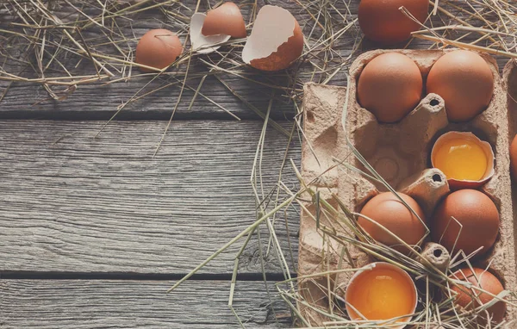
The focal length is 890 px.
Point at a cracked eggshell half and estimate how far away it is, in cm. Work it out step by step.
Location: (273, 40)
Opposite edges: (260, 69), (287, 10)
Span in the image = √((287 − 260)² + (69 − 10)²) = 65 px
Actual span ≈ 4.6 cm
Depth = focal length × actual span ÷ span in the image = 890 × 4.6 ÷ 65 = 63.0 cm
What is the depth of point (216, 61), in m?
0.662
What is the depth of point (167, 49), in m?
0.652
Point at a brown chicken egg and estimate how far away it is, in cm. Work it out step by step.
Location: (462, 83)
Opposite edges: (449, 52), (474, 116)
Span in the image = √((474 − 449)² + (116 − 52)²) = 69 px
Actual span ≈ 4.3 cm
Depth = focal length × actual span ÷ span in the image = 890 × 4.3 ÷ 69 = 55.5 cm
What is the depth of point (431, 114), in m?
0.559
